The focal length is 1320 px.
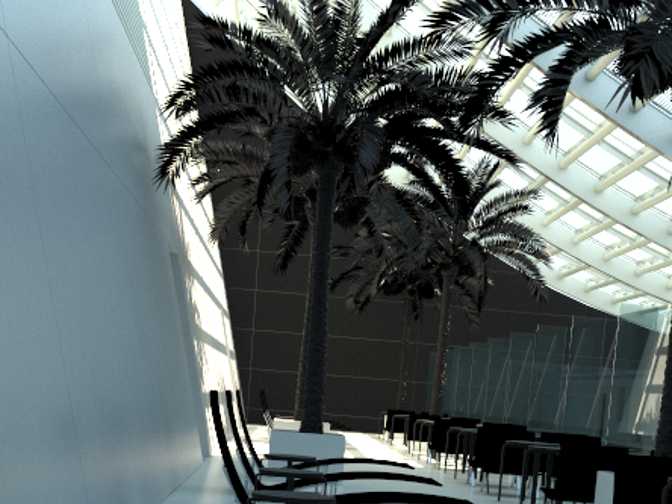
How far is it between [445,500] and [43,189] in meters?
3.64

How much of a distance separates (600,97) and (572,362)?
237 inches

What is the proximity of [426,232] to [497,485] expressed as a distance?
13.1 m

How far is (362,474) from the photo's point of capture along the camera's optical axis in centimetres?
1240

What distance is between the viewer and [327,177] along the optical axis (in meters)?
18.1

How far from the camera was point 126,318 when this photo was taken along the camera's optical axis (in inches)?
495

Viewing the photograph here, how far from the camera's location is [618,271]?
36.5 metres

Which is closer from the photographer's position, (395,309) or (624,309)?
(624,309)

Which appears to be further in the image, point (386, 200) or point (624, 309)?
point (386, 200)

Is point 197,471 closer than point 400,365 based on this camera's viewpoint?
Yes

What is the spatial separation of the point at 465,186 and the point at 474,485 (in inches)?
169

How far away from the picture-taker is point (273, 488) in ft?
40.7

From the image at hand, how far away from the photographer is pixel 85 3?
45.5ft

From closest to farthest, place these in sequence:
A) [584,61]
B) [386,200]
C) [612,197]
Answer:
[584,61] → [386,200] → [612,197]

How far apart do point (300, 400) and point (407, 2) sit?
8.17 meters

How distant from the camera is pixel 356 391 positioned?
42426 millimetres

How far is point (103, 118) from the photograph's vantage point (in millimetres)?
13686

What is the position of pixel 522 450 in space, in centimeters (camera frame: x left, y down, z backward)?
(-260, 269, -1818)

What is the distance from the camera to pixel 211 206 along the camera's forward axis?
4134 centimetres

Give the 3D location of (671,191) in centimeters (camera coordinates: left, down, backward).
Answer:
(-674, -117, -2741)

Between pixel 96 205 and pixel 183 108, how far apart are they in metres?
6.31

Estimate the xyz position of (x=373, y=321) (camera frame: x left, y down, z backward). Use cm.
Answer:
(-118, 220, -4268)

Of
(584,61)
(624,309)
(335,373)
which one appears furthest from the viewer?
(335,373)
